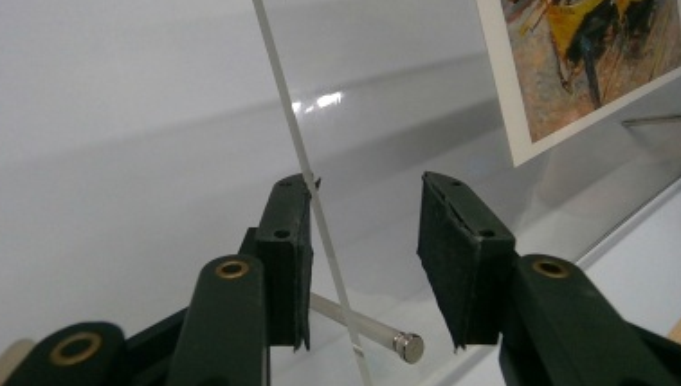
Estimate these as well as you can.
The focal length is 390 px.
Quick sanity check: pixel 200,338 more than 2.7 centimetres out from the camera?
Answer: Yes.
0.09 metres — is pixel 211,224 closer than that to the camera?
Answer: No.
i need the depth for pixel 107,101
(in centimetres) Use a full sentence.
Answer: Looking through the camera, pixel 107,101 is about 20.6 centimetres away.
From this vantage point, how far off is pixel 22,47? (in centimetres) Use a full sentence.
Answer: Pixel 22,47 appears at a camera distance of 21.5 centimetres.
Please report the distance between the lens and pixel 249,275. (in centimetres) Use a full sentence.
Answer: Relative to the camera, pixel 249,275 sits at a depth of 6.8 centimetres.
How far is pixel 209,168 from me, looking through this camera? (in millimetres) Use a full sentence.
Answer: Relative to the camera, pixel 209,168 sits at a depth of 196 millimetres.
